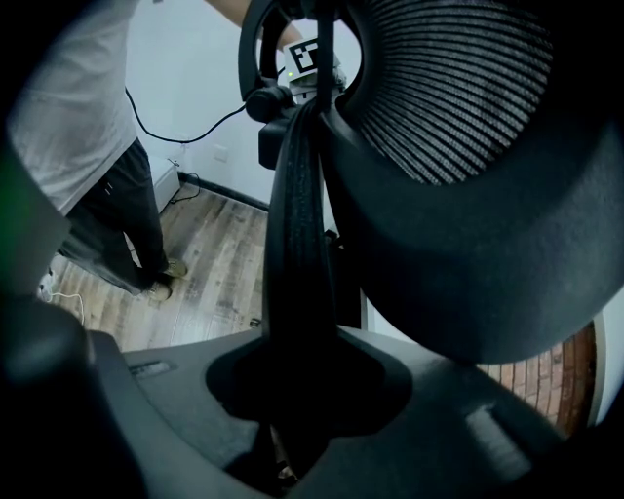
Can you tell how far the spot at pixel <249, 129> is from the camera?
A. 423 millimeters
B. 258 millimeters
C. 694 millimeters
C
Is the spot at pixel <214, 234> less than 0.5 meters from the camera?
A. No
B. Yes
A
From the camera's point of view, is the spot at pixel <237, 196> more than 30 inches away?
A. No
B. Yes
B
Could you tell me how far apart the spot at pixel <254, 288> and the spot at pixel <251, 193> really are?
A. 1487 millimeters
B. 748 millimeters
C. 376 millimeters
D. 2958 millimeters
B
